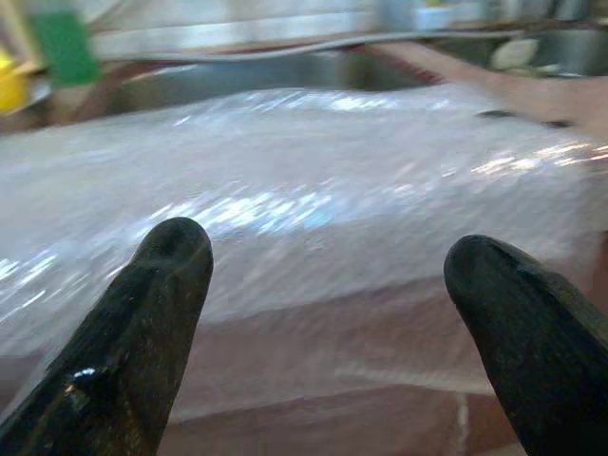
From the camera's viewpoint, is the spot at pixel 558,400 closer in than the spot at pixel 581,159? (Y/N) Y
From the camera's viewpoint, is the spot at pixel 584,334 closer in than the spot at pixel 465,210? (Y/N) Y
From the camera's viewpoint, is the spot at pixel 291,176 closer in than the spot at pixel 153,430? (Y/N) N
the depth at the spot at pixel 502,336? 7.8 centimetres
The spot at pixel 502,336 and the spot at pixel 153,430: distance? 7.0 centimetres
